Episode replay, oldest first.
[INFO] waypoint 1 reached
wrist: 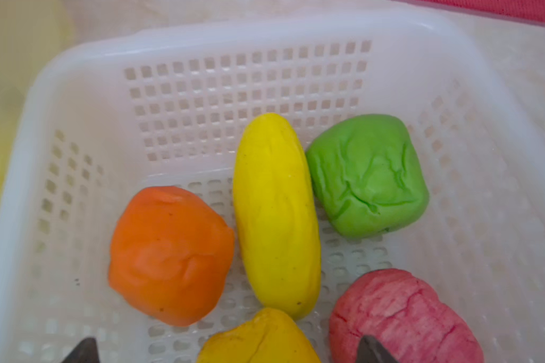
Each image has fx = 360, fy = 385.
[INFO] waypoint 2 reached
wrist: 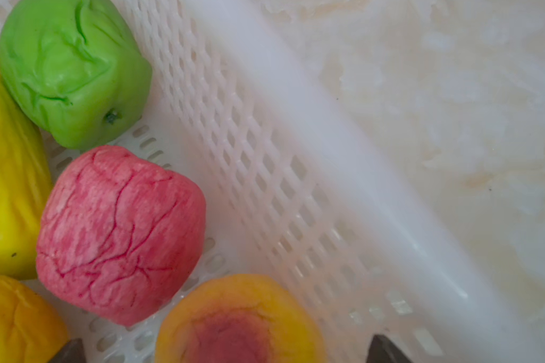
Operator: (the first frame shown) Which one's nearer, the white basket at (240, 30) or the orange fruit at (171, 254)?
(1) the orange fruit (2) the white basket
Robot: 1
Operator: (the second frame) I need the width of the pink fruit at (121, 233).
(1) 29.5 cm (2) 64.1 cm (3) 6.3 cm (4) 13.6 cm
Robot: 3
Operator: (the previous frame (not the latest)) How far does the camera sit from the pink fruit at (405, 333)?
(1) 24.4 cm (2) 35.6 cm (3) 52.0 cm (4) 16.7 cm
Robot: 4
